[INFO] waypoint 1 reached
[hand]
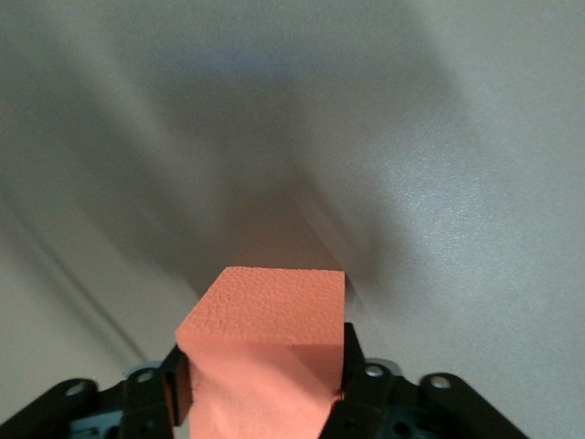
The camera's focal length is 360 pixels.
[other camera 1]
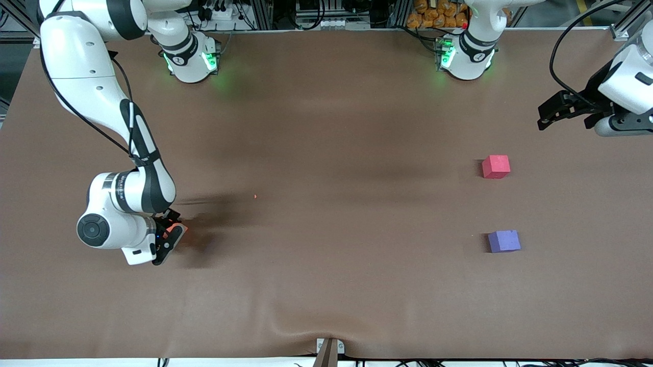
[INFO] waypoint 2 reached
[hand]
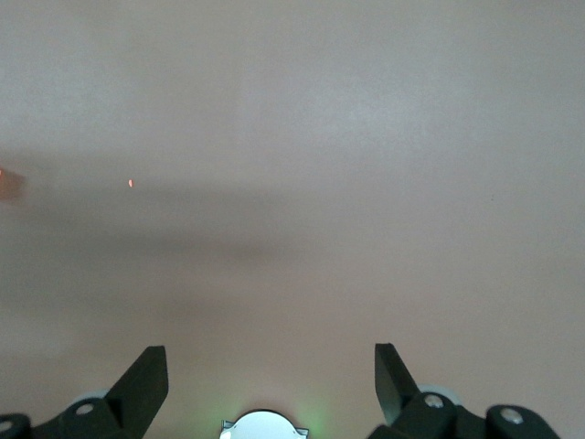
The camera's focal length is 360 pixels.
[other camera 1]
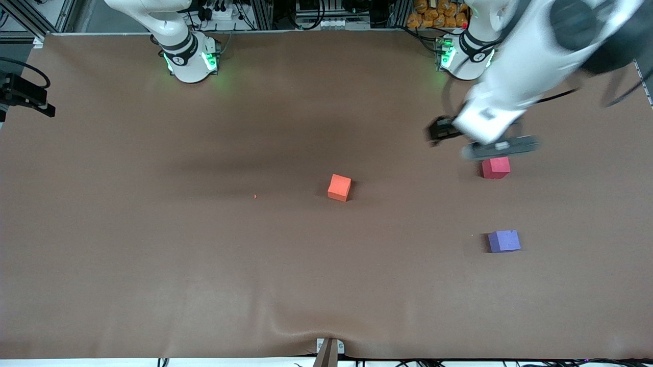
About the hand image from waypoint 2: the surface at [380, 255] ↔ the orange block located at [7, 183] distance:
721 millimetres.
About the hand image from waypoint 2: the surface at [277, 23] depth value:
589 millimetres.
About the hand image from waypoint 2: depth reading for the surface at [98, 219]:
674 millimetres.
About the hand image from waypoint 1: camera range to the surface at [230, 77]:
155 millimetres.
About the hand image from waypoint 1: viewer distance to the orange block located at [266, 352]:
121 millimetres.
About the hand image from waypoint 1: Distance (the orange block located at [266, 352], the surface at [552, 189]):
131 millimetres.
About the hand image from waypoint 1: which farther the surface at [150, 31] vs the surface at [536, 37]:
The surface at [150, 31].
